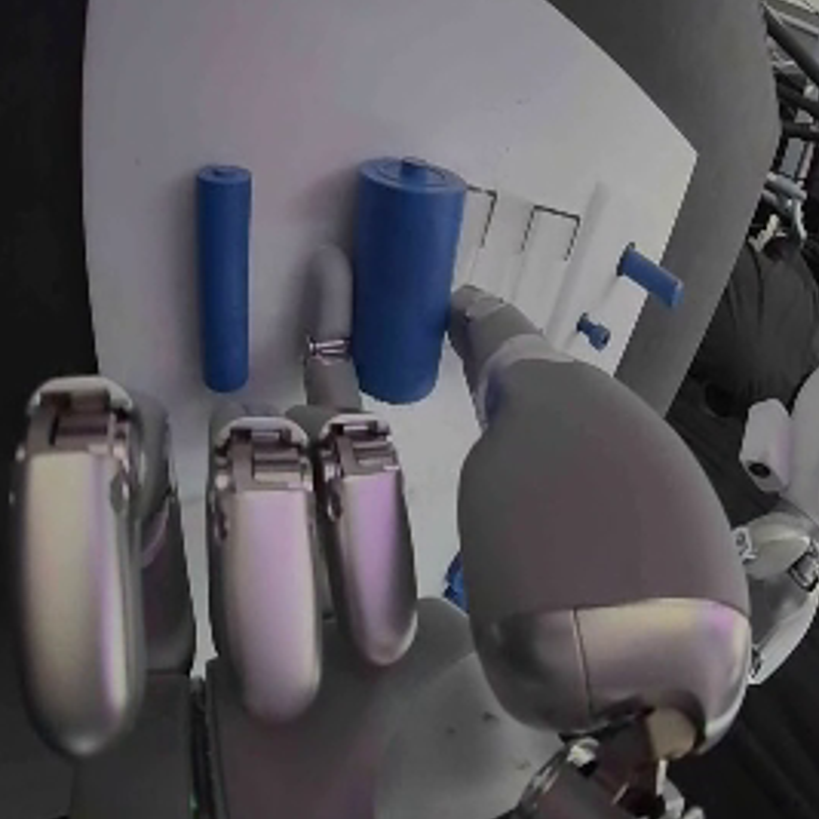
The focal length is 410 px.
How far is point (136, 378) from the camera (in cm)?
10.6
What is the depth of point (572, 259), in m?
0.215
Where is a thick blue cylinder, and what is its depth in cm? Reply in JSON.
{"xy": [409, 213], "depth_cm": 11.0}
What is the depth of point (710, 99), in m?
0.270
